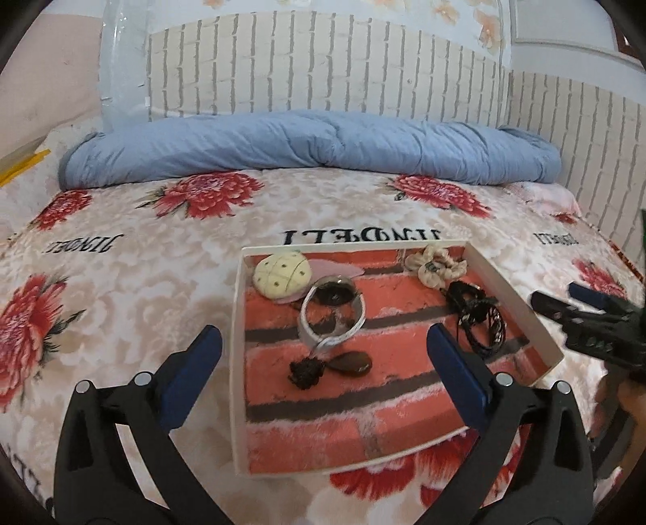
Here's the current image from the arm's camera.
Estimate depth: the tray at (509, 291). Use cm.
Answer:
26.1 centimeters
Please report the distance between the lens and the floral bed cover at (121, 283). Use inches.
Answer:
10.0 inches
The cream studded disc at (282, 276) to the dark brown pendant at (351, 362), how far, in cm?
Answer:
10.5 centimeters
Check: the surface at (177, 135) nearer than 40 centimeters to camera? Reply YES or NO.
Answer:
NO
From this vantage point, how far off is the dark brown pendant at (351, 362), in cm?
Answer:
19.8 centimeters
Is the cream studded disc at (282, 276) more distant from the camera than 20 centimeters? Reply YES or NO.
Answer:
YES
